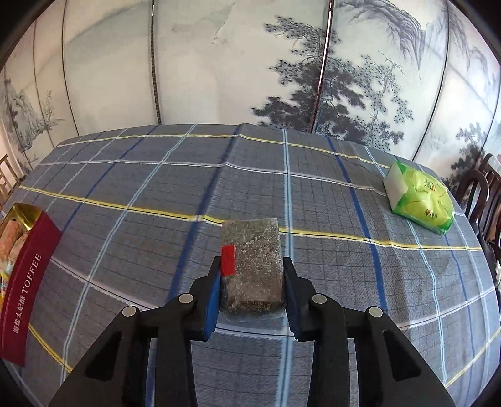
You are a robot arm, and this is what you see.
The speckled snack bar seen at (x=250, y=266) is roughly 34 mm across.
Of the grey-blue checked cloth seen at (x=329, y=200) and the speckled snack bar seen at (x=250, y=266), the camera is farther from the grey-blue checked cloth.
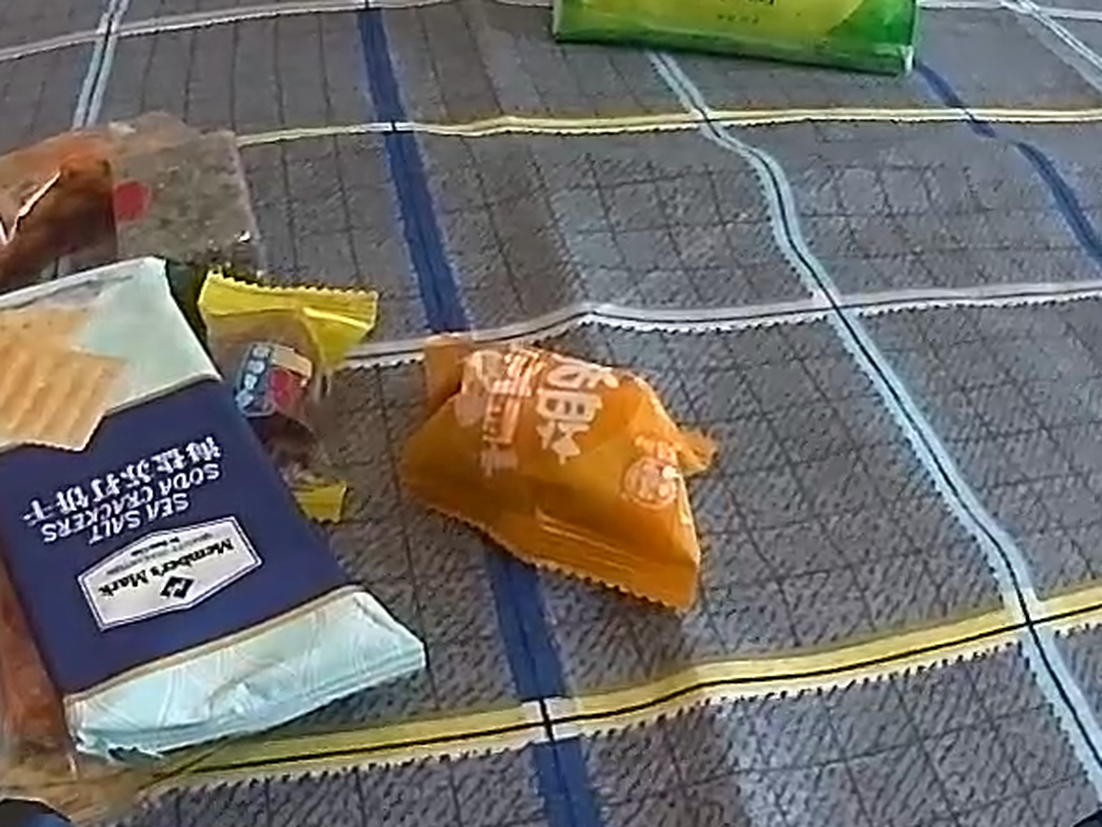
The orange pouch seen at (x=564, y=464) is roughly 57 mm across.
